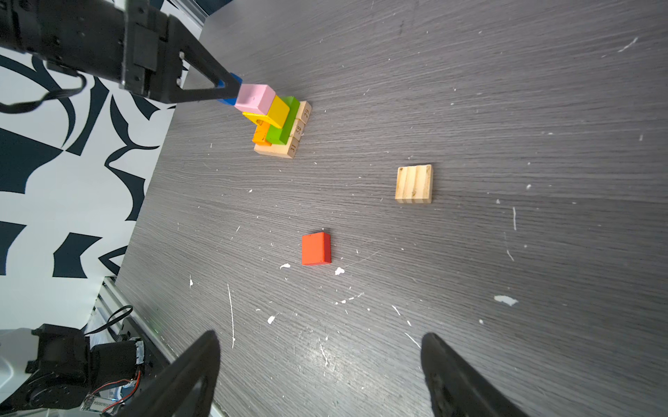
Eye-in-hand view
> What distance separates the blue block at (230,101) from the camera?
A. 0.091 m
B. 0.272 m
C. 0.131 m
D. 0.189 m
B.
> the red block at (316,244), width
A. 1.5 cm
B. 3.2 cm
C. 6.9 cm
B.
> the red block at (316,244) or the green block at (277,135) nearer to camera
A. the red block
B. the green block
A.
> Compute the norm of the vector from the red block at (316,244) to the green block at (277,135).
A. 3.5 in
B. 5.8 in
B.
